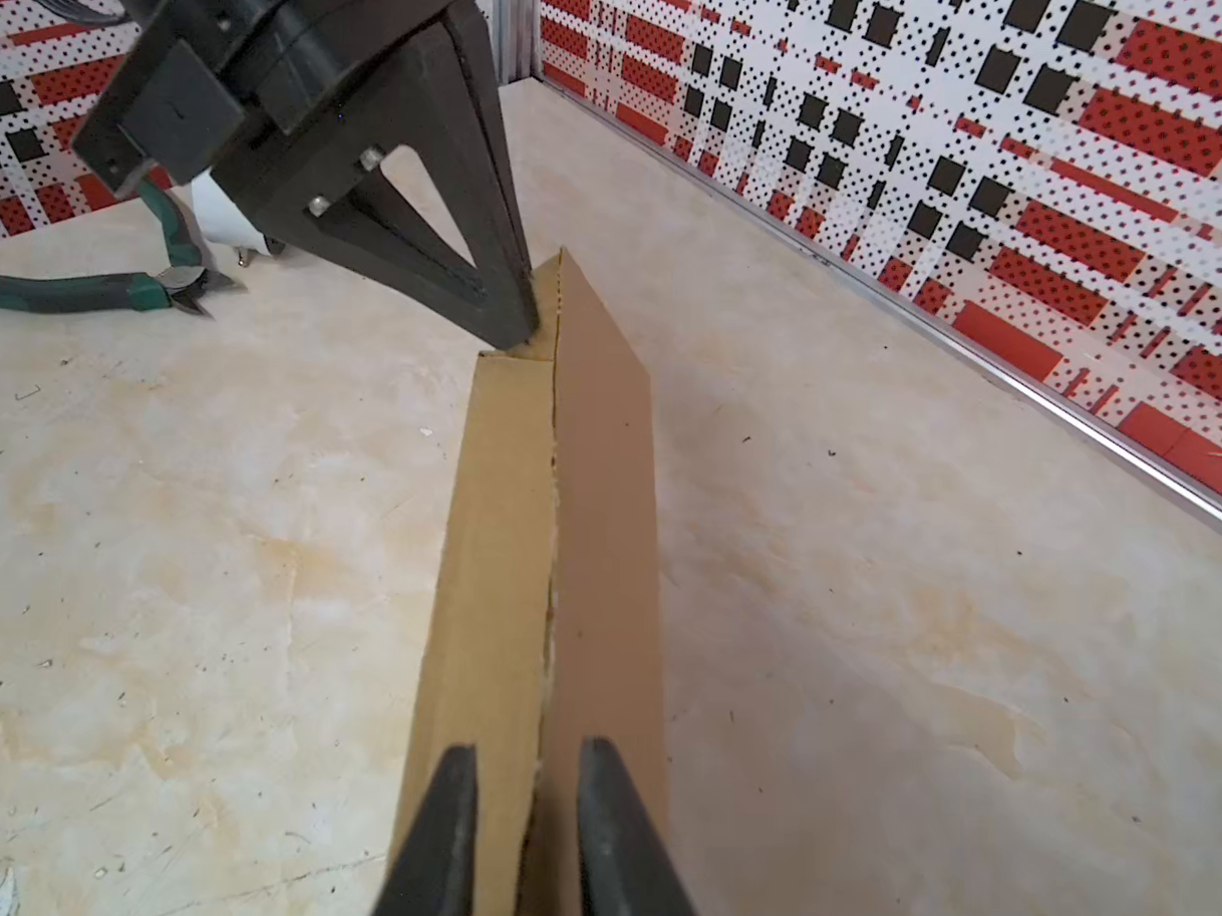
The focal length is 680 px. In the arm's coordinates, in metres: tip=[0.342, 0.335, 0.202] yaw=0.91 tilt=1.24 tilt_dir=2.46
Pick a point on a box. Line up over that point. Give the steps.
Box: at (541, 674)
Spot straight below the gripper: (516, 792)
Error right in the image ≈ 0.004 m
Error up in the image ≈ 0.017 m
Image right, in the arm's axes = (cos(yaw), sin(yaw)) = (cos(0.91), sin(0.91)) = (0.614, 0.790)
Image up, in the arm's axes = (-sin(yaw), cos(yaw)) = (-0.790, 0.614)
Move = error right × image right + error up × image up = 0.004 × (0.614, 0.790) + 0.017 × (-0.790, 0.614) = (-0.011, 0.014) m
Target = tip + move = (0.342, 0.335) + (-0.011, 0.014) = (0.331, 0.349) m
Distance to move = √((-0.011)² + 0.014²) = 0.018 m
Lined up to begin with (within 0.02 m)? 0.018 < 0.02, so yes
